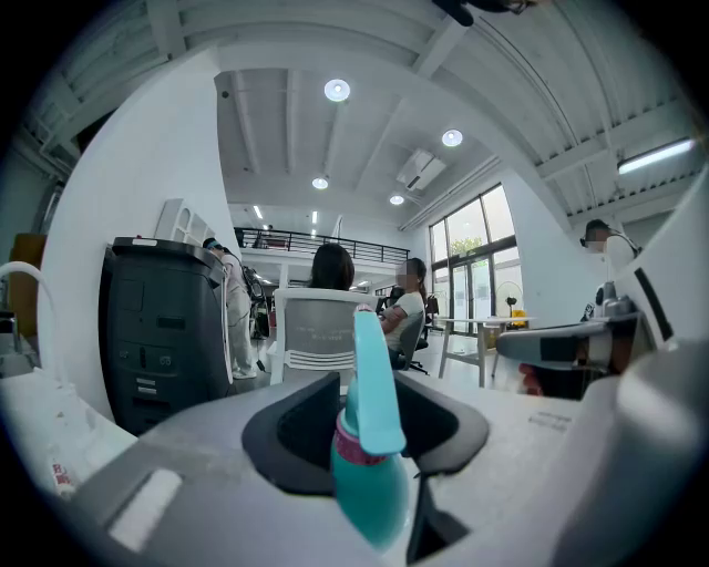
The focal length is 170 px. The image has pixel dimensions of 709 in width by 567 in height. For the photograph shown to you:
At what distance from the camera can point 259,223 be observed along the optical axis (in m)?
5.497

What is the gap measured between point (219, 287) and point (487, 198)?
5682 mm

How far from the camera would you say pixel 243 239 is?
493.6cm

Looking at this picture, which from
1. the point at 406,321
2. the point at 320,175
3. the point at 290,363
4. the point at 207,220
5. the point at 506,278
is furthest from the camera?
the point at 320,175

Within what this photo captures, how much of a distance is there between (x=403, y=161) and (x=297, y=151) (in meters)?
3.171

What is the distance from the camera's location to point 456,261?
460.0 centimetres

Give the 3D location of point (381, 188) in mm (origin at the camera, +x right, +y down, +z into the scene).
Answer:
(845, -3347, 5245)

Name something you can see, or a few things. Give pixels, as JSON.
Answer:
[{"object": "bottle", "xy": [374, 487]}]

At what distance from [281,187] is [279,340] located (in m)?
5.948

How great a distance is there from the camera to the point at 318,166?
15.319 feet

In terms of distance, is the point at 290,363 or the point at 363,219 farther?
the point at 363,219

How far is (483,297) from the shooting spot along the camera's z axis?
12.578 feet

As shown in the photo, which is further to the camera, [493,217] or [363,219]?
[363,219]

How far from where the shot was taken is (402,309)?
103.2 cm

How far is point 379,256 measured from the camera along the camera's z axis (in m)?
6.060

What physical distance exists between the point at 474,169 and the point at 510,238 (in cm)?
184.1

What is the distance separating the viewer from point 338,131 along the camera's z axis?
132.74 inches

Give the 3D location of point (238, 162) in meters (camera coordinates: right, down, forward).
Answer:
(-3.866, -4.055, 4.038)
